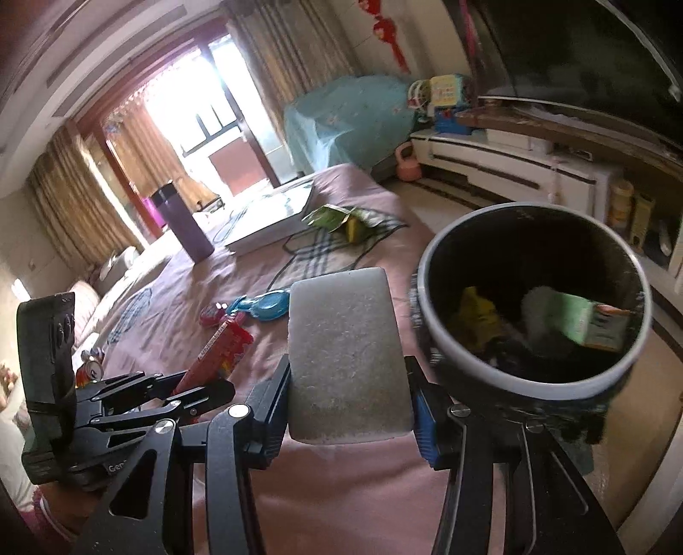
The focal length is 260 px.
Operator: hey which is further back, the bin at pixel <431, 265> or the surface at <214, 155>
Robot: the surface at <214, 155>
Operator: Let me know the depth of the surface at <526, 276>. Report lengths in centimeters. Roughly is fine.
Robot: ~24cm
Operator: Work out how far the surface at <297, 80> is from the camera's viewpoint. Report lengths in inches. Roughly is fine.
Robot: ~69in
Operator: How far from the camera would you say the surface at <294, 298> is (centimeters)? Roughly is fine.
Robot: ~13cm
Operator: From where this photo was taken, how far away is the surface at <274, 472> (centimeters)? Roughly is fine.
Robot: ~15cm
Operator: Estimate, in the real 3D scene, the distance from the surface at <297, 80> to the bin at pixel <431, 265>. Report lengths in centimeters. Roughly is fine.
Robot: ~250cm
